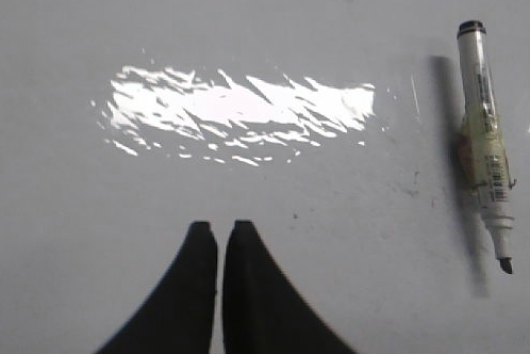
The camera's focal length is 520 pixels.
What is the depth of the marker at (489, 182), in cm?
28.2
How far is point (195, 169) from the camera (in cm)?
25.0
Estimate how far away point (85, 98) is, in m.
0.251
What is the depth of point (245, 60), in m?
0.282
